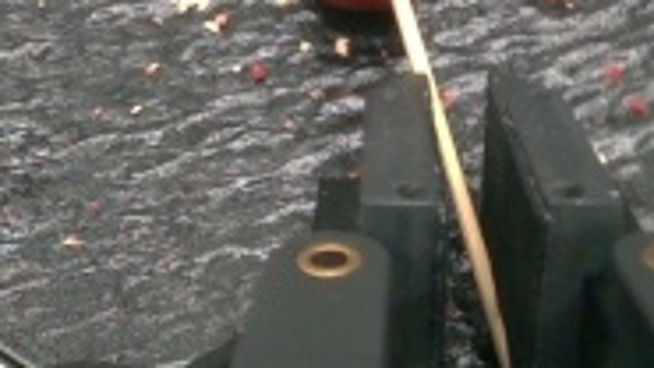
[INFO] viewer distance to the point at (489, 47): 13 cm
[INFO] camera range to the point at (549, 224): 7 cm
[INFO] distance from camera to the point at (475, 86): 12 cm
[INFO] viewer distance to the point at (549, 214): 7 cm
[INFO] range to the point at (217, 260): 11 cm
